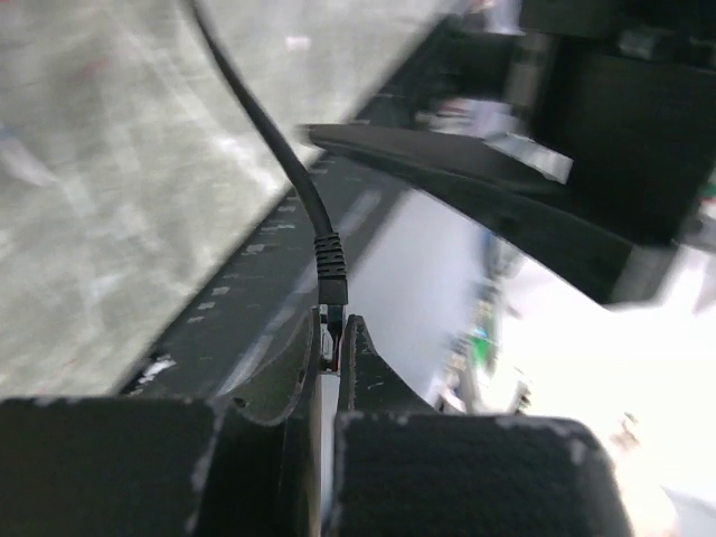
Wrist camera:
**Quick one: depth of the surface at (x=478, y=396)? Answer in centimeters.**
95.2

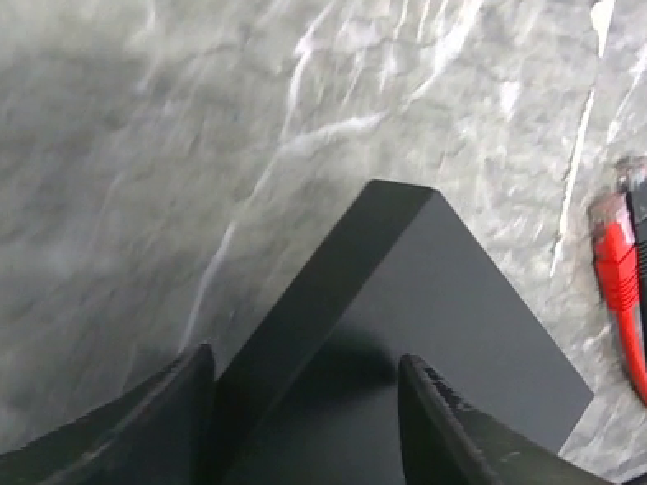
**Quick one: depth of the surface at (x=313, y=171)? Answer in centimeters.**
15.9

